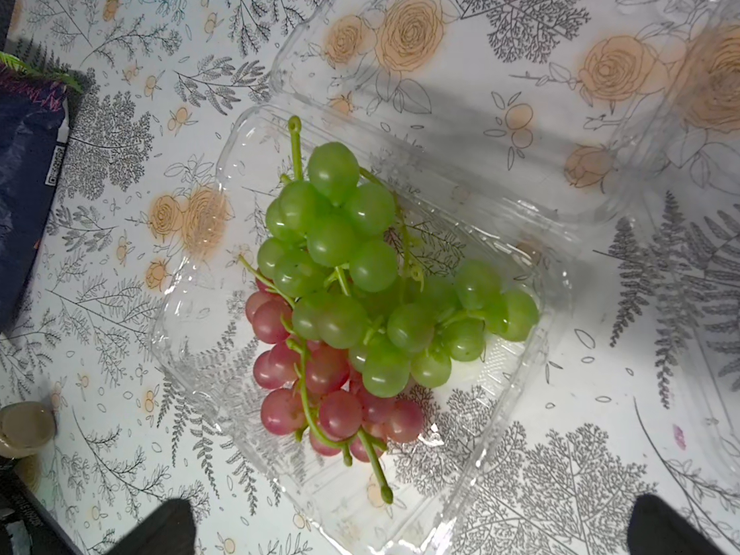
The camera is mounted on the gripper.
What translation, sideways and vertical only, points the jaws at the container near (490, 92)?
(a) right by 0.039 m; down by 0.063 m
(b) right by 0.039 m; up by 0.063 m
(c) left by 0.039 m; up by 0.063 m
(d) left by 0.039 m; down by 0.063 m
b
Determine if the end effector, advanced 0.3 m along its pointing direction, would still be short of the container near (490, 92).
(a) Yes
(b) No
b
